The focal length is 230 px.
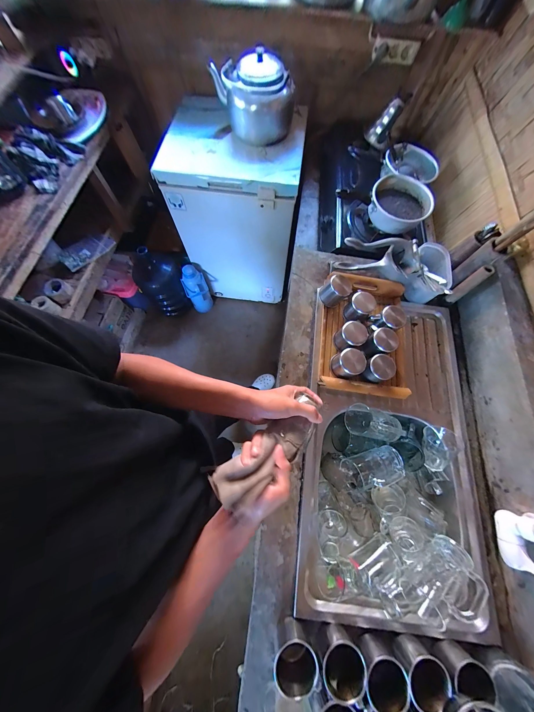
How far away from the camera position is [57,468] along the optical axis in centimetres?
18.0

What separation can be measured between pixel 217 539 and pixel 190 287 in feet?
4.39

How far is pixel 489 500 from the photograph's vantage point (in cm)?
52.6

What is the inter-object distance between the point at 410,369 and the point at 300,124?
1.09 meters

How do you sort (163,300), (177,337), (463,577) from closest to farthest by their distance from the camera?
(463,577)
(163,300)
(177,337)

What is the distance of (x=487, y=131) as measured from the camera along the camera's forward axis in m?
0.77

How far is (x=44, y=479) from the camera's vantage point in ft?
0.56

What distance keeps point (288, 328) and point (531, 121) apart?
915mm

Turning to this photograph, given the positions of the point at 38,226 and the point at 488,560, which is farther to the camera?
the point at 38,226

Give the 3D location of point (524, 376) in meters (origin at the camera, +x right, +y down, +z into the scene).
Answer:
(0.571, 0.046, 0.505)

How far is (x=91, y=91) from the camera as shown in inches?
40.81

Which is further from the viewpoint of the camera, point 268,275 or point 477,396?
point 268,275

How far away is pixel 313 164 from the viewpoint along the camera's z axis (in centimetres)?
105.6

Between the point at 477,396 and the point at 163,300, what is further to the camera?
the point at 163,300

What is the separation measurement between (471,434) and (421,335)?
285 millimetres

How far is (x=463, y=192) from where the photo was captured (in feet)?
2.70

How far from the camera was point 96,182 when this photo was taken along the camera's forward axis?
40.72 inches

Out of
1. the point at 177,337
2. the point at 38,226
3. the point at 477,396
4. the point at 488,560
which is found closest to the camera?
the point at 488,560

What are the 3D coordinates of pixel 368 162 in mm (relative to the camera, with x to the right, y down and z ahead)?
(440, -840, 989)

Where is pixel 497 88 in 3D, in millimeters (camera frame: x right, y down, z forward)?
(768, -892, 758)

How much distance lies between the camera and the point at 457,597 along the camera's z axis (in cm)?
41.3

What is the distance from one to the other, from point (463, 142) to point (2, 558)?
4.839 feet

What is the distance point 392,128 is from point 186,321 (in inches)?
55.84
